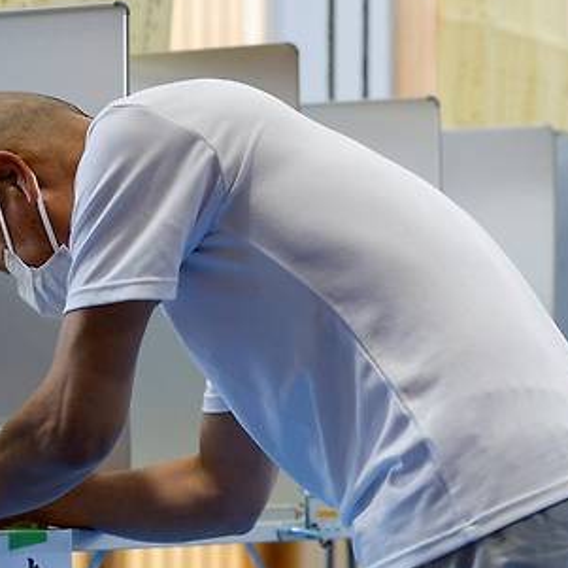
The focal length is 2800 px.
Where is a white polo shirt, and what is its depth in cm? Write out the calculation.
Pixel: (338, 319)
Endpoints: (100, 116), (559, 501)
Span in pixels = sqrt((559 - 100)^2 + (501 - 116)^2) = 599 px
Actual span ≈ 57.9 cm
Distance from the camera = focal length * actual span / span in pixels = 2800 * 57.9 / 599 = 270.7 cm
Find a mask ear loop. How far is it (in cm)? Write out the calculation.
Pixel: (44, 214)
Endpoints: (31, 174), (55, 251)
Span in pixels = sqrt((55 - 31)^2 + (251 - 174)^2) = 81 px
Actual span ≈ 8.4 cm
Distance from the camera = focal length * actual span / span in pixels = 2800 * 8.4 / 81 = 290.4 cm
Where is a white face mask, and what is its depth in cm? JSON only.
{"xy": [42, 276], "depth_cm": 297.3}
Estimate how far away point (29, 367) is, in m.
3.621
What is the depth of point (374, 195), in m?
2.748
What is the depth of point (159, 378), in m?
4.083
